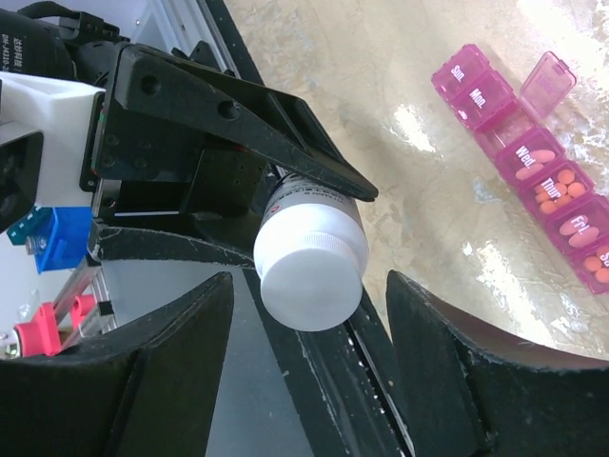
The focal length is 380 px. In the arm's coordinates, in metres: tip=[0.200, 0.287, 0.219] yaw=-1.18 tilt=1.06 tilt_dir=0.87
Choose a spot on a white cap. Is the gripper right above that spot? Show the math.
White cap: pixel (311, 289)
Where the gripper would land: (308, 279)
Error right in the picture ≈ 0.004 m
Error up in the picture ≈ -0.004 m
Picture right, in the arm's axes = (cos(yaw), sin(yaw)) = (cos(-1.18), sin(-1.18)) = (0.381, -0.925)
Picture up, in the arm's axes = (-sin(yaw), cos(yaw)) = (0.925, 0.381)
Move = error right × picture right + error up × picture up = 0.004 × (0.381, -0.925) + (-0.004) × (0.925, 0.381) = (-0.002, -0.005) m
Target = tip + move = (0.200, 0.287) + (-0.002, -0.005) = (0.198, 0.282) m
Length of the move = √((-0.002)² + (-0.005)²) = 0.005 m
Lined up (within 0.02 m)? 0.005 < 0.02, so yes
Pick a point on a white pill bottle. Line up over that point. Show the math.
White pill bottle: pixel (311, 243)
Where the gripper would land: (308, 279)
Error right in the picture ≈ 0.008 m
Error up in the picture ≈ 0.015 m
Picture right, in the arm's axes = (cos(yaw), sin(yaw)) = (cos(-1.18), sin(-1.18)) = (0.381, -0.925)
Picture up, in the arm's axes = (-sin(yaw), cos(yaw)) = (0.925, 0.381)
Move = error right × picture right + error up × picture up = 0.008 × (0.381, -0.925) + 0.015 × (0.925, 0.381) = (0.017, -0.002) m
Target = tip + move = (0.200, 0.287) + (0.017, -0.002) = (0.217, 0.285) m
Length of the move = √(0.017² + (-0.002)²) = 0.017 m
Lined up before the move (within 0.02 m)? 0.017 < 0.02, so yes
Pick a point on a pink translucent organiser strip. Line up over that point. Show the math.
Pink translucent organiser strip: pixel (553, 188)
Where the gripper would land: (308, 279)
Error right in the picture ≈ 0.063 m
Error up in the picture ≈ 0.050 m
Picture right, in the arm's axes = (cos(yaw), sin(yaw)) = (cos(-1.18), sin(-1.18)) = (0.381, -0.925)
Picture up, in the arm's axes = (-sin(yaw), cos(yaw)) = (0.925, 0.381)
Move = error right × picture right + error up × picture up = 0.063 × (0.381, -0.925) + 0.050 × (0.925, 0.381) = (0.070, -0.039) m
Target = tip + move = (0.200, 0.287) + (0.070, -0.039) = (0.270, 0.248) m
Length of the move = √(0.070² + (-0.039)²) = 0.080 m
Lined up before the move (within 0.02 m)? 0.080 ≥ 0.02, so no
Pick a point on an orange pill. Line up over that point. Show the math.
Orange pill: pixel (567, 175)
Where the gripper would land: (308, 279)
Error right in the picture ≈ 0.071 m
Error up in the picture ≈ 0.057 m
Picture right, in the arm's axes = (cos(yaw), sin(yaw)) = (cos(-1.18), sin(-1.18)) = (0.381, -0.925)
Picture up, in the arm's axes = (-sin(yaw), cos(yaw)) = (0.925, 0.381)
Move = error right × picture right + error up × picture up = 0.071 × (0.381, -0.925) + 0.057 × (0.925, 0.381) = (0.080, -0.044) m
Target = tip + move = (0.200, 0.287) + (0.080, -0.044) = (0.280, 0.243) m
Length of the move = √(0.080² + (-0.044)²) = 0.091 m
Lined up before the move (within 0.02 m)? 0.091 ≥ 0.02, so no
